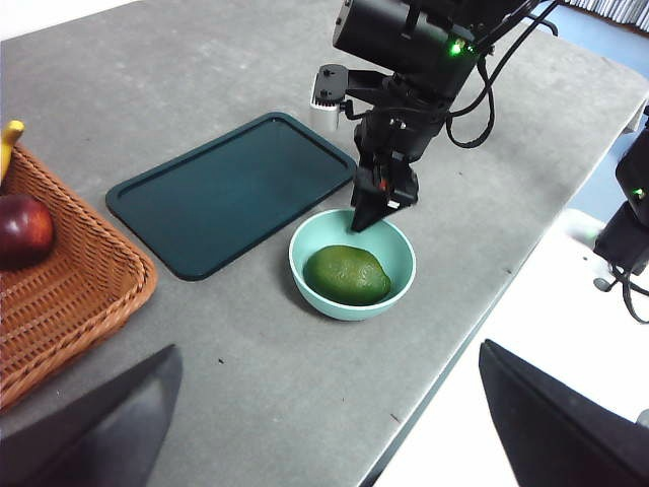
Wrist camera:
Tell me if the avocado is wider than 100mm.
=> no
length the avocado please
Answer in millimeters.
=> roughly 85mm
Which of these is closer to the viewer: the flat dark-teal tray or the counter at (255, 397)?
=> the counter
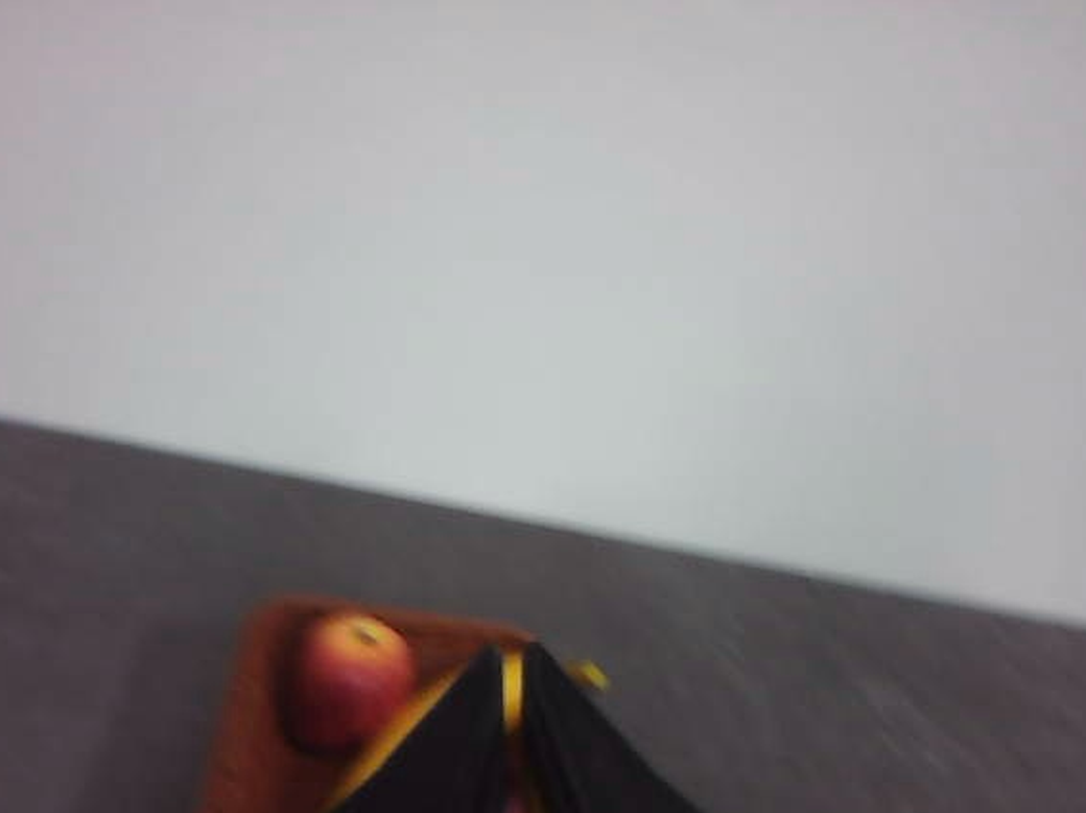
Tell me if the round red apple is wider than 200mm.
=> no
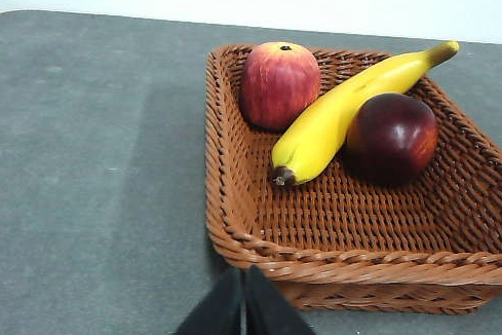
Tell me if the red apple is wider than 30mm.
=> yes
